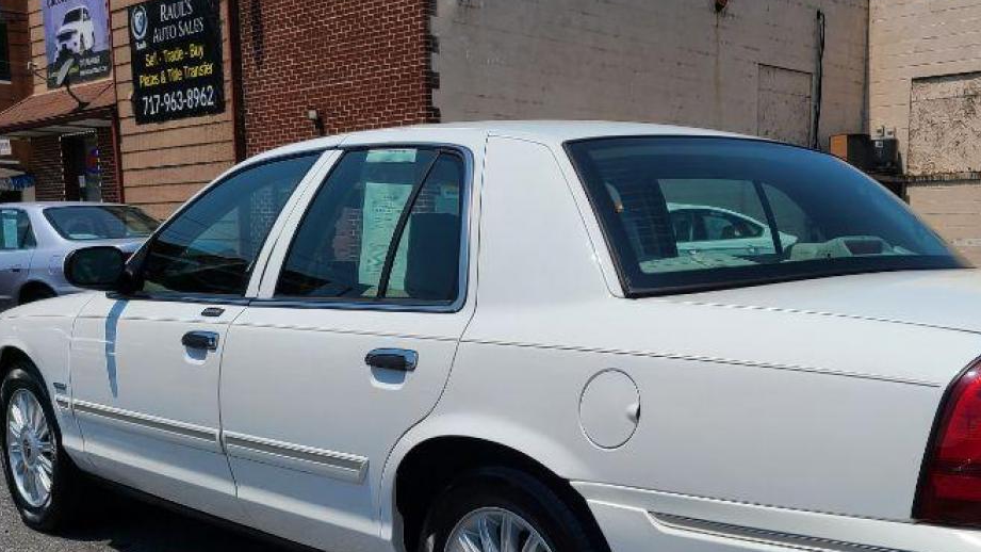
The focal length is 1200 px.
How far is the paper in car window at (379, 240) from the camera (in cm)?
359.6
